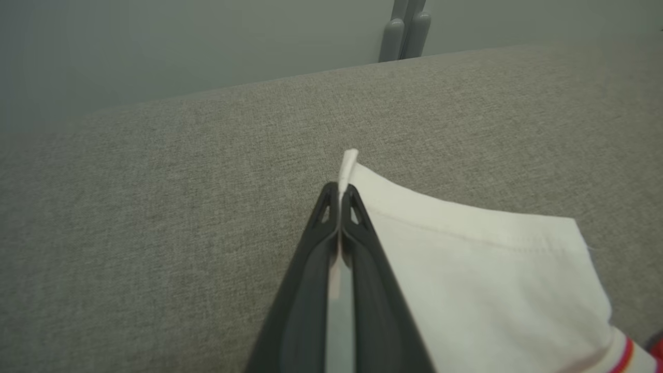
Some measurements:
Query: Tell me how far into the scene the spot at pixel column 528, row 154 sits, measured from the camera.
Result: 13.7cm.
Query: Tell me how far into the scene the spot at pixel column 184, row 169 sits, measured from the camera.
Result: 12.9cm.
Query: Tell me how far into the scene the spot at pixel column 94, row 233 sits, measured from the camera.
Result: 11.1cm.
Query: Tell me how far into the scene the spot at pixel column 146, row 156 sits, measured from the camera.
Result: 13.2cm.
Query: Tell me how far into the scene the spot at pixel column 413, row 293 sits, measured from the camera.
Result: 13.2cm.
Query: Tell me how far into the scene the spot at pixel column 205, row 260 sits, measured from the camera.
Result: 10.7cm.
